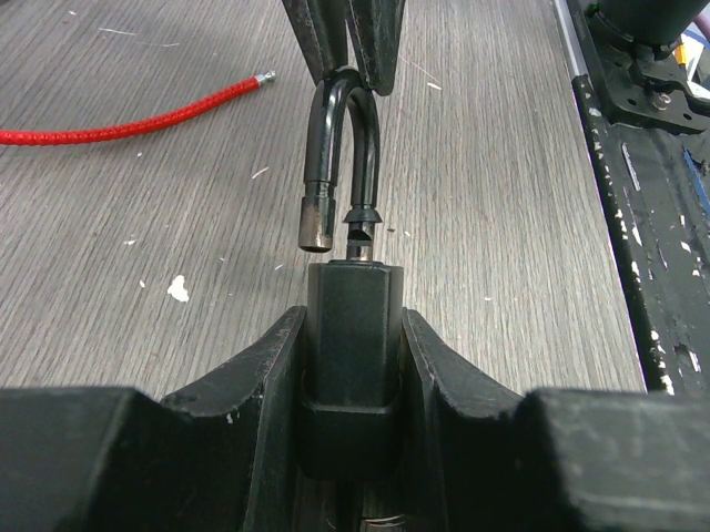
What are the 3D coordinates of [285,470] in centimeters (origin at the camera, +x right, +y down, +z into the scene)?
(-1.7, 4.8, 10.4)

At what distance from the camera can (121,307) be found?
0.492ft

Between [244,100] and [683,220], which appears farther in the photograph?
[683,220]

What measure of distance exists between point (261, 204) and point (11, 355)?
10.0 cm

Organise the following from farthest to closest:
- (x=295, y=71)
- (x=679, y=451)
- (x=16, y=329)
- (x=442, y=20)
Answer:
(x=442, y=20), (x=295, y=71), (x=16, y=329), (x=679, y=451)

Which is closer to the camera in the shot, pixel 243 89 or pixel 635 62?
pixel 243 89

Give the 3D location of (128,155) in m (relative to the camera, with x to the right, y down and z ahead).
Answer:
(-0.096, -0.048, 0.183)

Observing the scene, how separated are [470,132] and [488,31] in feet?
0.36

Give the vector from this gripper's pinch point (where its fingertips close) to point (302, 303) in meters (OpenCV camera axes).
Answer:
(-0.018, -0.004, 0.015)

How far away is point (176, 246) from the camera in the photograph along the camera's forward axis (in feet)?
0.54

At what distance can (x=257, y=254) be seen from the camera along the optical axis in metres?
0.17

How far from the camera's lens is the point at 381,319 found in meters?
0.10

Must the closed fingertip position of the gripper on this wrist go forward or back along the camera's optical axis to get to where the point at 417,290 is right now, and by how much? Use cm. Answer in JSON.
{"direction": "forward", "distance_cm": 2.9}

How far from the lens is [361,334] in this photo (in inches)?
3.73

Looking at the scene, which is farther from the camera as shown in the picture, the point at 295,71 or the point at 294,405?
the point at 295,71

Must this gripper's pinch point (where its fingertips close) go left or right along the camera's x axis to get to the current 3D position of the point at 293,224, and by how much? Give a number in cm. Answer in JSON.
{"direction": "left", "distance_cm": 2.4}

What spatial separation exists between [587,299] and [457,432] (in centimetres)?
16.1

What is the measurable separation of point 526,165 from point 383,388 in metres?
0.18

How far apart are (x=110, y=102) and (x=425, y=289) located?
0.538 feet

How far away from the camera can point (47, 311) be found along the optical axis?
0.14 metres

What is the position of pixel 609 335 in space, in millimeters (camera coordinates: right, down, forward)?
(111, 29, 188)

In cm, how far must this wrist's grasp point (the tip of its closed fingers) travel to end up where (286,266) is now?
3.8

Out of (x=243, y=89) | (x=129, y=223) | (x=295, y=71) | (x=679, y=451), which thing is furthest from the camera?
(x=295, y=71)

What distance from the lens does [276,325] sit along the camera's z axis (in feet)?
0.41

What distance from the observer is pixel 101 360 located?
0.459ft

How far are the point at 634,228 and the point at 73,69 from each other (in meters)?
0.29

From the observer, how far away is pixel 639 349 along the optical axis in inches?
7.47
